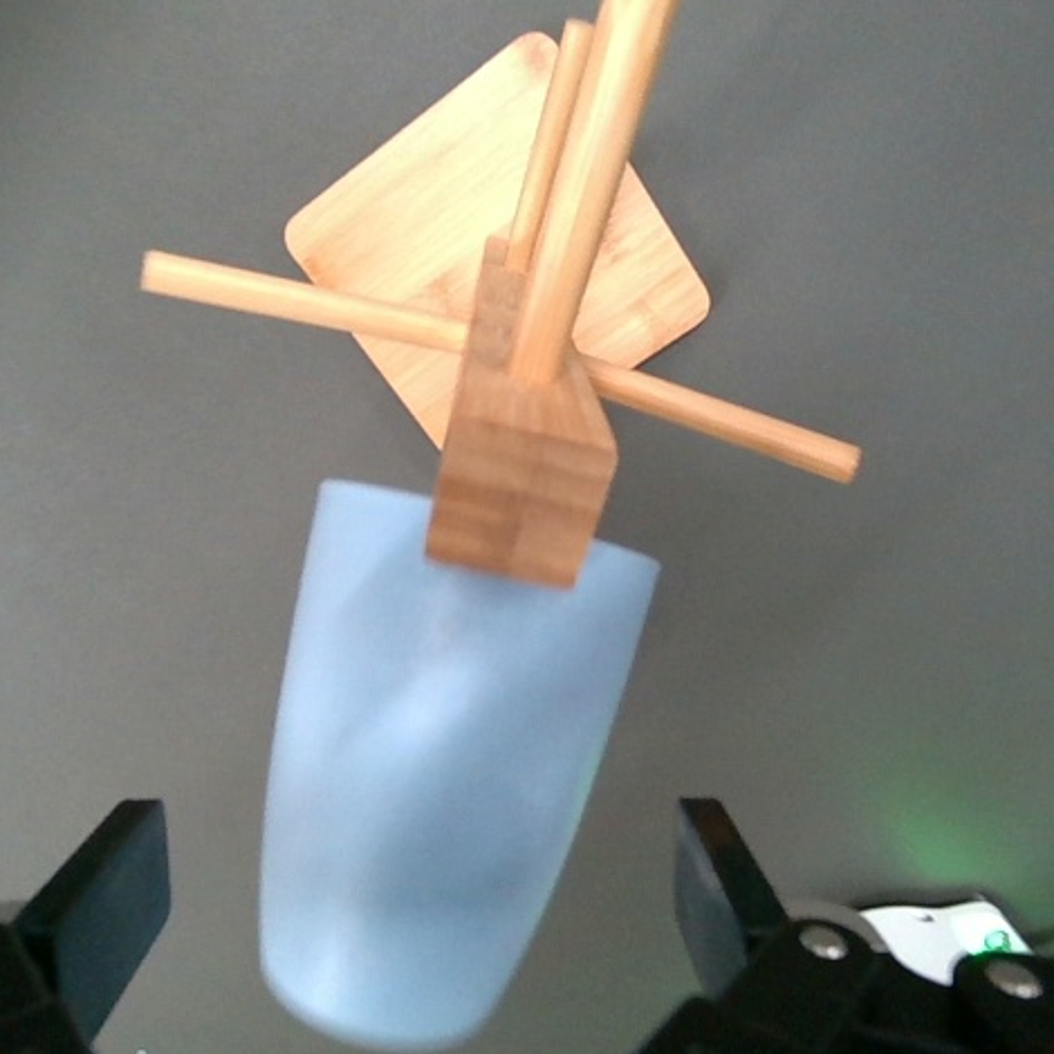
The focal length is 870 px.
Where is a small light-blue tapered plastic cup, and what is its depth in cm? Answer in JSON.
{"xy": [447, 694], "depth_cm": 16.4}
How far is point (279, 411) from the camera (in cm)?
48.6
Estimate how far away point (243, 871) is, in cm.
60.9
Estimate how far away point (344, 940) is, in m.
0.177
